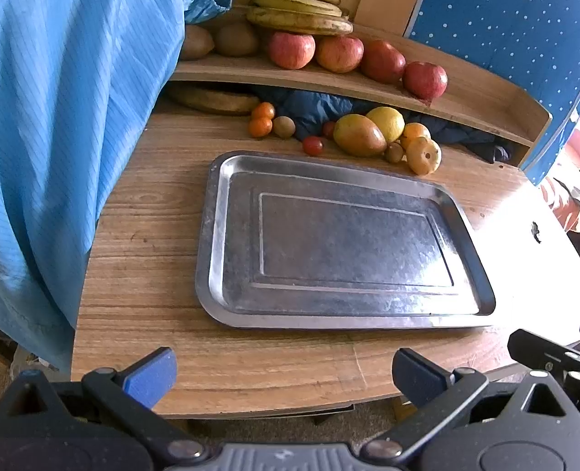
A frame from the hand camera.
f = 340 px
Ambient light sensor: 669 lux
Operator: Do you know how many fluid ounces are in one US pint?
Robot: There are 16 US fluid ounces in one US pint.
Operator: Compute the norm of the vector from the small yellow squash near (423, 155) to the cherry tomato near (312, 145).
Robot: 0.146 m
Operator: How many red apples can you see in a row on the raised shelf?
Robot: There are four red apples on the shelf.
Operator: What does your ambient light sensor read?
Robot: 669 lux
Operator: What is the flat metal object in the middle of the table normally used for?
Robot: Baking, carrying or serving food
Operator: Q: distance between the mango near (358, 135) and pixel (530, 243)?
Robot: 0.298 m
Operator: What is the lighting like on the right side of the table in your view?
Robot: Bright, with strong glare
